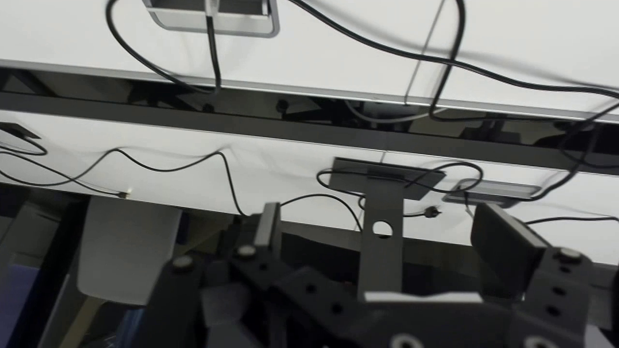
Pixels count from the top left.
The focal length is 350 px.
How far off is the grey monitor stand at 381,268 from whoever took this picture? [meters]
0.649 meters.
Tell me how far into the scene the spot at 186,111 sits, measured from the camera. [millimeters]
697 millimeters.
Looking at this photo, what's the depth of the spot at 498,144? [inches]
25.2 inches.
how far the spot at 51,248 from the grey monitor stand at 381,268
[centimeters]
280.5 centimeters.
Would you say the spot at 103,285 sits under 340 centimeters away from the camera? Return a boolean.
True
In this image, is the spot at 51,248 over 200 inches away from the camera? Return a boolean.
False
